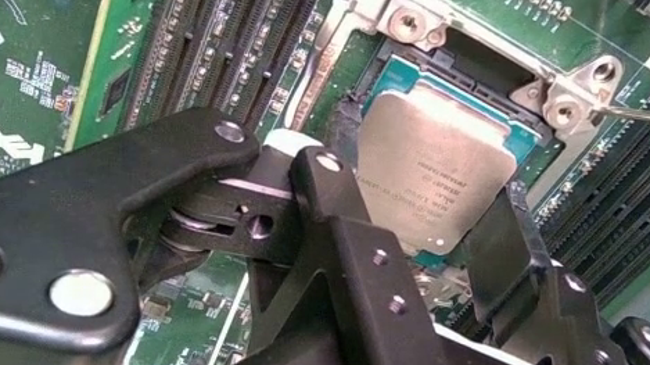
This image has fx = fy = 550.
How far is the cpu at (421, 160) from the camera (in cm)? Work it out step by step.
Physical span: about 4.2 cm
Endpoints: (359, 126), (492, 201)
Span in pixels = sqrt((492 - 359)^2 + (201 - 126)^2) = 153 px
Distance = focal length * physical span / span in pixels = 550 * 4.2 / 153 = 15.1 cm
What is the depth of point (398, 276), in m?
0.082
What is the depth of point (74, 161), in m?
0.077
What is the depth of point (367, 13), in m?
0.129
